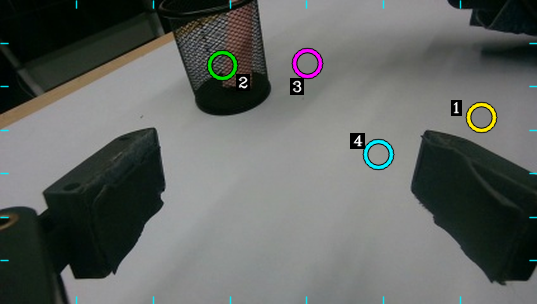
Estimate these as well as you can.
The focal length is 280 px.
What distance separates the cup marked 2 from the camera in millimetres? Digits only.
246

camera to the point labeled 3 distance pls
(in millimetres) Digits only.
335

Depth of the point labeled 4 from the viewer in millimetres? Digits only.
210

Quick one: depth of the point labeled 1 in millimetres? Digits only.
226

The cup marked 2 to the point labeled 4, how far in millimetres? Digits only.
153

